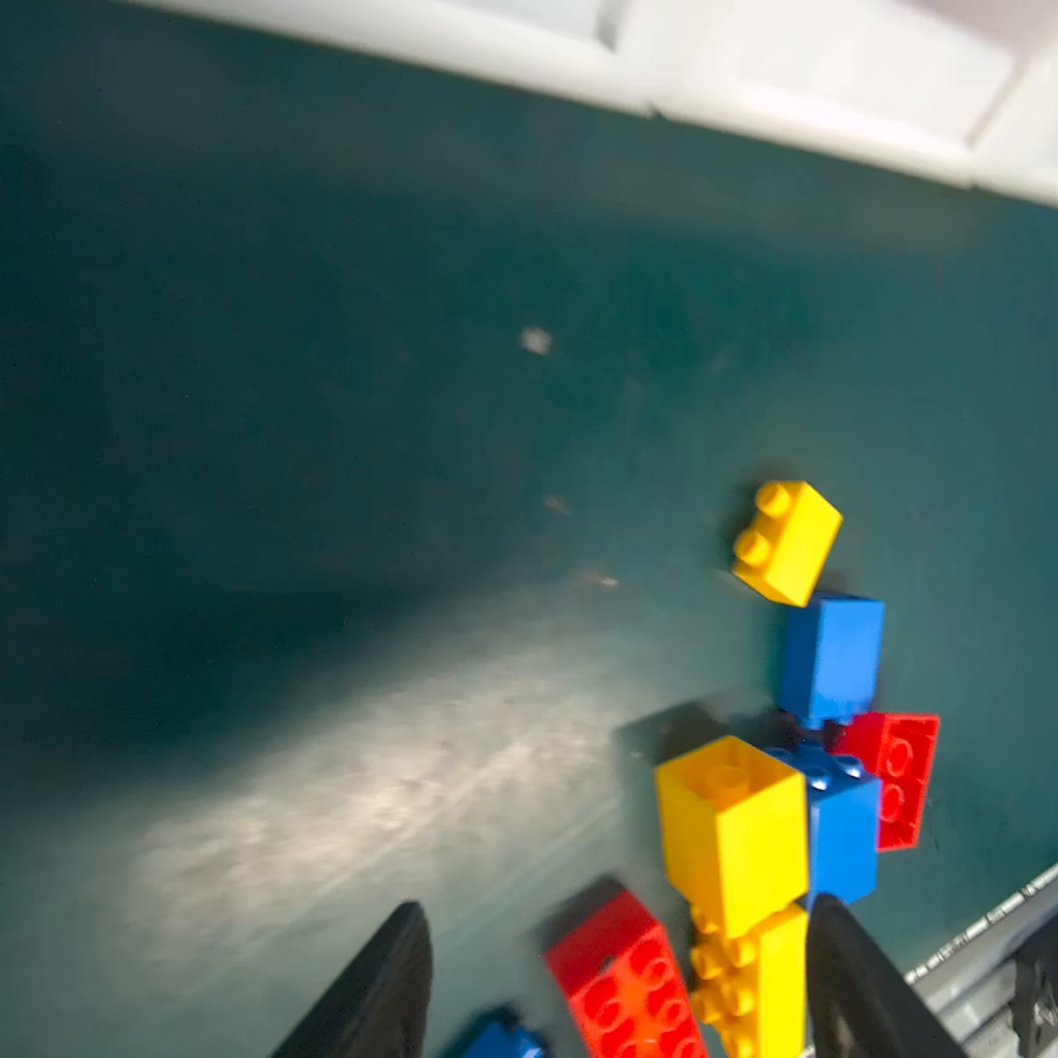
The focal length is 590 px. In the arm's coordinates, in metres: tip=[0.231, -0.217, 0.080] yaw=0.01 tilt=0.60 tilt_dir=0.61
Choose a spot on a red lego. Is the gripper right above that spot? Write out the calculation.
Red lego: pixel (612, 960)
Where the gripper would land: (475, 736)
Offset right in the image ≈ 0.033 m
Offset up in the image ≈ -0.064 m
Image right, in the arm's axes = (cos(yaw), sin(yaw)) = (cos(0.01), sin(0.01)) = (1.000, 0.010)
Image up, in the arm's axes = (-sin(yaw), cos(yaw)) = (-0.010, 1.000)
Move = offset right · image right + offset up · image up = 0.033 · (1.000, 0.010) + (-0.064) · (-0.010, 1.000) = (0.034, -0.064) m
New position = tip + move = (0.231, -0.217) + (0.034, -0.064) = (0.265, -0.281) m
Length of the move = √(0.034² + (-0.064)²) = 0.072 m
Lined up (within 0.02 m)? 0.072 ≥ 0.02, so no
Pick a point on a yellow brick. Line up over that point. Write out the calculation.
Yellow brick: pixel (747, 997)
Where the gripper would land: (475, 736)
Offset right in the image ≈ 0.074 m
Offset up in the image ≈ -0.085 m
Image right, in the arm's axes = (cos(yaw), sin(yaw)) = (cos(0.01), sin(0.01)) = (1.000, 0.010)
Image up, in the arm's axes = (-sin(yaw), cos(yaw)) = (-0.010, 1.000)
Move = offset right · image right + offset up · image up = 0.074 · (1.000, 0.010) + (-0.085) · (-0.010, 1.000) = (0.075, -0.084) m
New position = tip + move = (0.231, -0.217) + (0.075, -0.084) = (0.306, -0.301) m
Length of the move = √(0.075² + (-0.084)²) = 0.113 m
Lined up before the move (within 0.02 m)? 0.113 ≥ 0.02, so no
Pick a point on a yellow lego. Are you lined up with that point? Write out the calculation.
Yellow lego: pixel (782, 548)
Where the gripper would land: (475, 736)
Offset right in the image ≈ 0.091 m
Offset up in the image ≈ 0.042 m
Image right, in the arm's axes = (cos(yaw), sin(yaw)) = (cos(0.01), sin(0.01)) = (1.000, 0.010)
Image up, in the arm's axes = (-sin(yaw), cos(yaw)) = (-0.010, 1.000)
Move = offset right · image right + offset up · image up = 0.091 · (1.000, 0.010) + 0.042 · (-0.010, 1.000) = (0.091, 0.043) m
New position = tip + move = (0.231, -0.217) + (0.091, 0.043) = (0.322, -0.174) m
Length of the move = √(0.091² + 0.043²) = 0.101 m
Lined up (within 0.02 m)? 0.101 ≥ 0.02, so no
